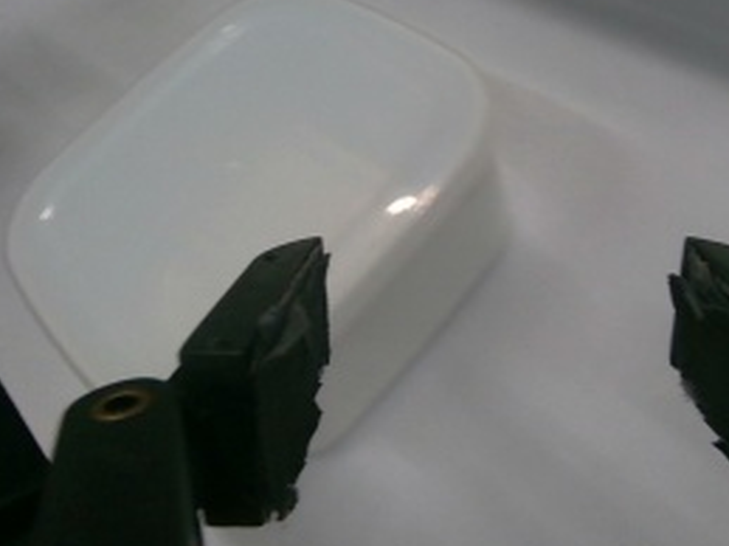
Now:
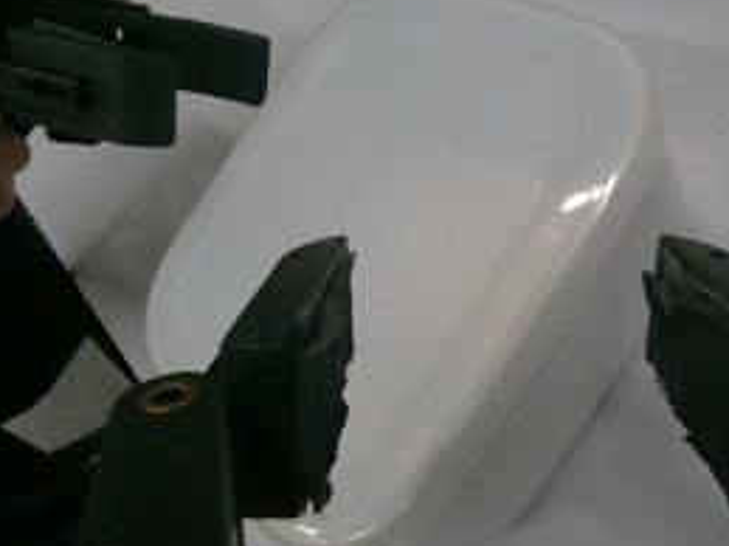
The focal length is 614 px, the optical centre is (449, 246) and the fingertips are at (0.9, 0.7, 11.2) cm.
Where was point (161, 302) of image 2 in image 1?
[30, 226]
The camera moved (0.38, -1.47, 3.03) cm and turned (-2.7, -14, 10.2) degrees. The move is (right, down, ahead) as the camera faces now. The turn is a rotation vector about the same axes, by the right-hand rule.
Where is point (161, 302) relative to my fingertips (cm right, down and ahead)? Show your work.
Same point in image 1: (30, 226)
Lens distortion: small
Without the rotation = (30, 226) rotated by (2.7, 14, -10.2) degrees = (221, 254)
Shift in x = 221 − 161 = 60 px
Pixels from centre = 221 − 449 = -228 px
Depth = (focal length × move right − pixels from centre × move ahead) / shift = (614 × 0.38 − (-228) × 3.03) / 60 = (233.32 − (-690.84)) / 60 = 924.16 / 60 = 15.4 cm
Right of the camera = (x − centre x) × depth / focal length = (161 − 449) × 15.4 / 614 = -7.2 cm
Down from the camera = (y − centre y) × depth / focal length = (302 − 246) × 15.4 / 614 = 1.4 cm
From the fingertips = (right, down, depth) − fingertips = (-7.2, 1.4, 15.4) − (0.9, 0.7, 11.2) = (-8.1, 0.7, 4.2) cm
Between the fingers? no
